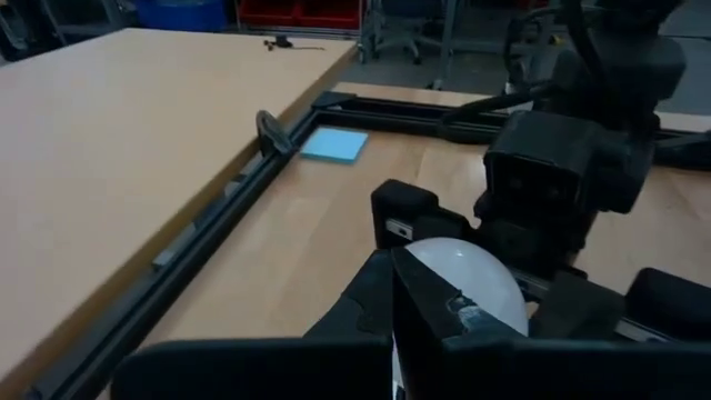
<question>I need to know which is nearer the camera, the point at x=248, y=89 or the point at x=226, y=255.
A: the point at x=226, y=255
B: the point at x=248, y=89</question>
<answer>A</answer>
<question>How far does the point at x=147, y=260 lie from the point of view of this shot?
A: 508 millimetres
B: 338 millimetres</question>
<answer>B</answer>
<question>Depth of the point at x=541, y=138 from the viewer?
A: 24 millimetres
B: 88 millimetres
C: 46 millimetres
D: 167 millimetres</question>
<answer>D</answer>
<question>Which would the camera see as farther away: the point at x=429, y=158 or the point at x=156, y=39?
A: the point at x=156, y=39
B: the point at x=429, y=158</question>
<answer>A</answer>
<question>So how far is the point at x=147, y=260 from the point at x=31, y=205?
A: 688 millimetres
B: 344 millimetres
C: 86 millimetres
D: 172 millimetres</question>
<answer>D</answer>
